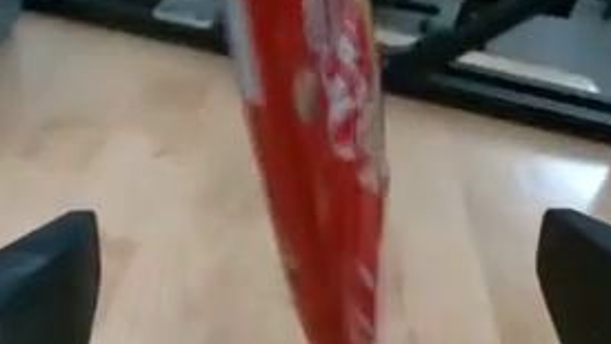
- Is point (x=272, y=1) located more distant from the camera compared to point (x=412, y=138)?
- No
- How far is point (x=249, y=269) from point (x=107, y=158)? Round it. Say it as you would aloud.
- Five inches
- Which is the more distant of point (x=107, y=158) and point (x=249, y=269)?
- Point (x=107, y=158)
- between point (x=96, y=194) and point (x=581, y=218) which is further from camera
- Point (x=96, y=194)
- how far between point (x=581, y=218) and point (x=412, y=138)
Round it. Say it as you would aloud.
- Eighteen inches
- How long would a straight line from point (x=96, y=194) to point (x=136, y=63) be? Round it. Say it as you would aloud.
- Eight inches
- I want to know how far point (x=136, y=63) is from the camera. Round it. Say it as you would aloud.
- Twenty-two inches
